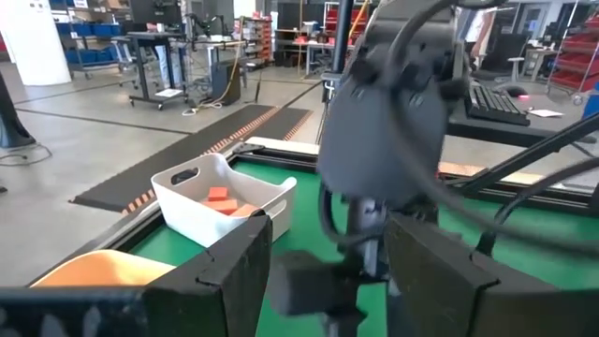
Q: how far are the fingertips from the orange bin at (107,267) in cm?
30.5 centimeters.
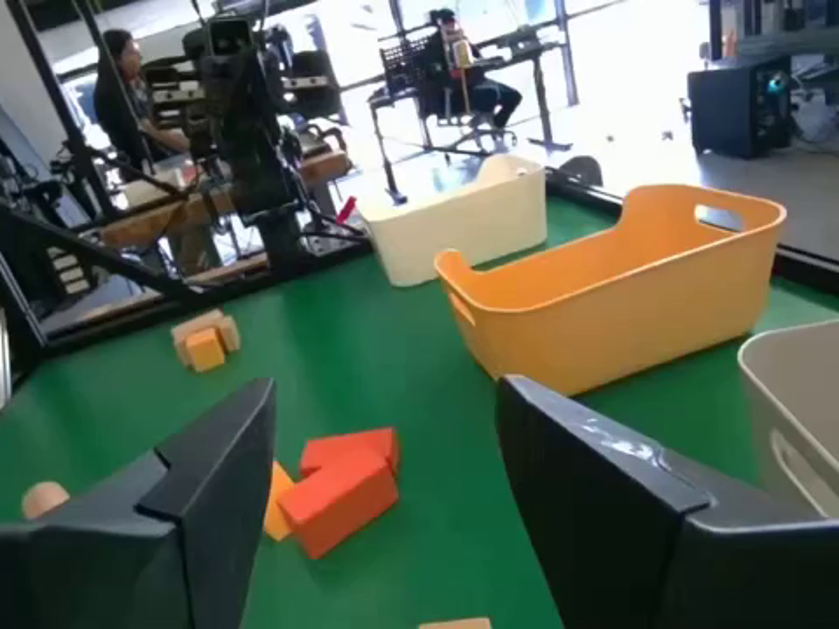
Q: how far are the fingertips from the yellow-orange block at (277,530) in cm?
24.8 centimeters.
